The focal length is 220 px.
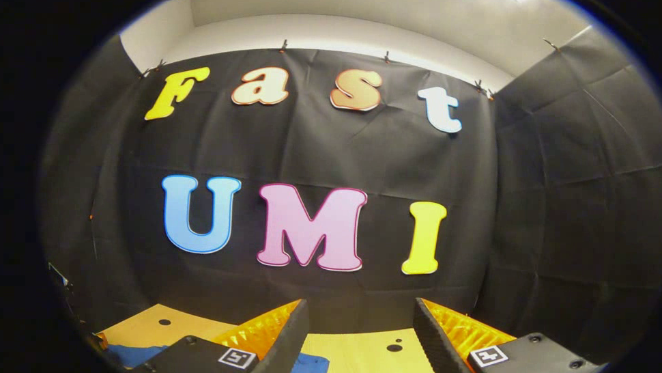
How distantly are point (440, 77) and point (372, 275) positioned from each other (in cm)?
116.5

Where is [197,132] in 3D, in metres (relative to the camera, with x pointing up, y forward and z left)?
(0.256, 0.719, 0.528)

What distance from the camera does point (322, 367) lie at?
1.349ft

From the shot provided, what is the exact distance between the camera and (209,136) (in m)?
0.722

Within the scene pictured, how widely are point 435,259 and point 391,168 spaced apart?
438mm

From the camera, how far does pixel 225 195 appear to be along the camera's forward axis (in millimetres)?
690

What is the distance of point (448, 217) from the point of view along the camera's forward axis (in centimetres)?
77.4

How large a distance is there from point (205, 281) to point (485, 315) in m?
1.164

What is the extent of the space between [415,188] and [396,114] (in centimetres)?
36.1

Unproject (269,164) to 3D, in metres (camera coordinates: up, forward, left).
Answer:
(0.087, 0.732, 0.212)

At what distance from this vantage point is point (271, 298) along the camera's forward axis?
0.645 metres

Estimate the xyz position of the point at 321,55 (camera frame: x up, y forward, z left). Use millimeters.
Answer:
(727, 884, 65)

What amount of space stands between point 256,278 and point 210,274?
181 mm

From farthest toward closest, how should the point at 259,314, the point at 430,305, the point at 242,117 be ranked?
the point at 242,117 → the point at 259,314 → the point at 430,305

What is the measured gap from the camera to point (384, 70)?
0.899m

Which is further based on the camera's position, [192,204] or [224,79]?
[224,79]

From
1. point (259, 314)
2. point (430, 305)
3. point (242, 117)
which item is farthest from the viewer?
point (242, 117)

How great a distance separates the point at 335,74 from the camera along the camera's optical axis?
2.813 feet

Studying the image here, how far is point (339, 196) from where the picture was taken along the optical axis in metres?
0.733

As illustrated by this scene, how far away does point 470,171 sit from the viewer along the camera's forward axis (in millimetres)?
827

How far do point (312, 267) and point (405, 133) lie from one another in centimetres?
67.6

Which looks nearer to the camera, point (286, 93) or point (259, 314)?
point (259, 314)

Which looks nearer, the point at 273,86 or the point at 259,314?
the point at 259,314
